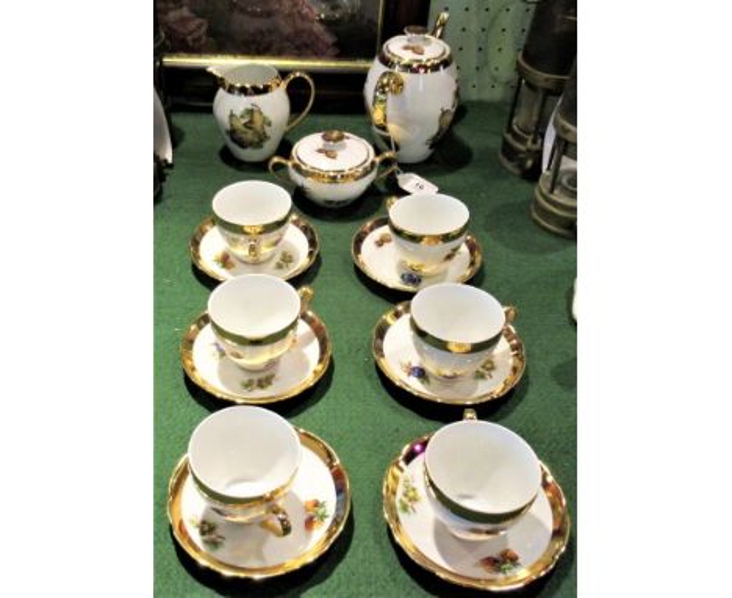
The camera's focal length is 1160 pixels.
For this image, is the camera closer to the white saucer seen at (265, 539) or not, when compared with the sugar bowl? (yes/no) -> Yes.
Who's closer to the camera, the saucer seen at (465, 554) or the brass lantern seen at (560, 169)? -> The saucer.
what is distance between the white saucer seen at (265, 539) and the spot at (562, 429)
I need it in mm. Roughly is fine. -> 291 mm.
